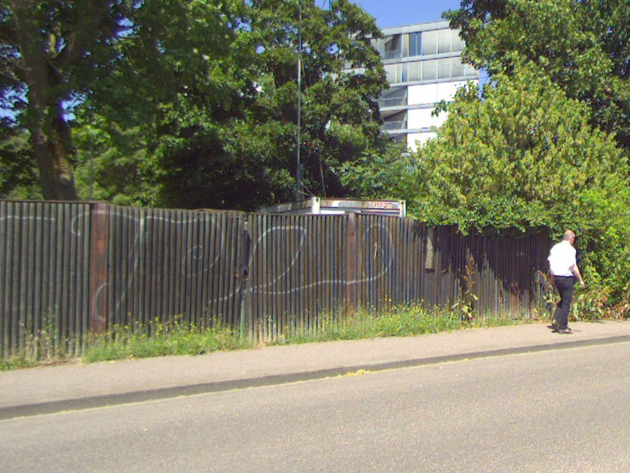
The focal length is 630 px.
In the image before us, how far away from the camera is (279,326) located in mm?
10498

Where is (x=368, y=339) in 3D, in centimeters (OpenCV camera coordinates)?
(86, 156, 1007)

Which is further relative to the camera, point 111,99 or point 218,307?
point 111,99

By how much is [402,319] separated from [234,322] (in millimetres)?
2838

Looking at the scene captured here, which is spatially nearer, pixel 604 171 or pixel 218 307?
pixel 218 307

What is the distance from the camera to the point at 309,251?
10782 millimetres

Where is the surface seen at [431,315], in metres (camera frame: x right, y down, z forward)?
(2.13, 1.39, 11.31)

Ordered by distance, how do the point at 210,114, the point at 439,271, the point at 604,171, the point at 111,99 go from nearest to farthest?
1. the point at 439,271
2. the point at 604,171
3. the point at 111,99
4. the point at 210,114

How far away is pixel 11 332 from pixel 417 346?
5.34m

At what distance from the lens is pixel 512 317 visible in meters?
12.2

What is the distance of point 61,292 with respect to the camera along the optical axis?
916cm

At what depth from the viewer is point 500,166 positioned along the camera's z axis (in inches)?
620

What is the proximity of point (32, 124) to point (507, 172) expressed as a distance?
11.4 m

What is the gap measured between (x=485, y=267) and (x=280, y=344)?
4.94 m

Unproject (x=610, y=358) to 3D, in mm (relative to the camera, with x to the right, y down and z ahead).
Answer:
(4152, 1655, 8357)

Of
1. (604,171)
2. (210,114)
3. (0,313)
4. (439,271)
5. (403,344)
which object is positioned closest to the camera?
(0,313)

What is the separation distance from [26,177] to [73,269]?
14.1 meters

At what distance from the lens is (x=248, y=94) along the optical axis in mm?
30405

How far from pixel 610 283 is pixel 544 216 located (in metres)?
2.55

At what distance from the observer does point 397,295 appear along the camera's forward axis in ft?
38.2

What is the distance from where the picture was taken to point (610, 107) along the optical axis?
65.7 ft

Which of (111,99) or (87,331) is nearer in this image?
(87,331)

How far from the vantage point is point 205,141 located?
2815cm
